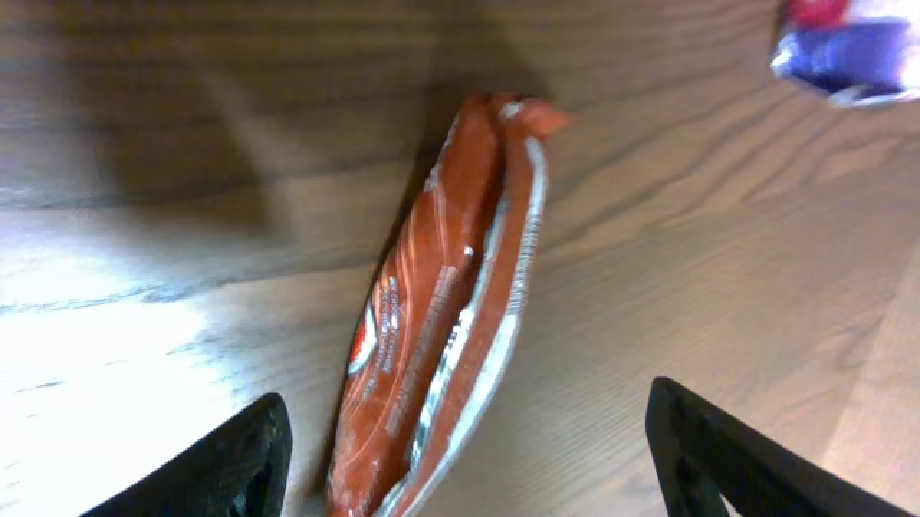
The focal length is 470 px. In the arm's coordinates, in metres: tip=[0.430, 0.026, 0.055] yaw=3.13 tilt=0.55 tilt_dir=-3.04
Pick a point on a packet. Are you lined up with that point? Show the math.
Packet: pixel (439, 325)
Where the gripper would land: (348, 303)
Offset right in the picture ≈ 0.017 m
Offset up in the picture ≈ 0.002 m
Picture right, in the arm's axes = (cos(yaw), sin(yaw)) = (cos(3.13), sin(3.13)) = (-1.000, 0.012)
Picture up, in the arm's axes = (-sin(yaw), cos(yaw)) = (-0.012, -1.000)
Move = offset right · picture right + offset up · picture up = 0.017 · (-1.000, 0.012) + 0.002 · (-0.012, -1.000) = (-0.017, -0.002) m
New position = tip + move = (0.430, 0.026) + (-0.017, -0.002) = (0.413, 0.024) m
Distance to move = √((-0.017)² + (-0.002)²) = 0.017 m
Lined up (within 0.02 m)? 0.017 < 0.02, so yes
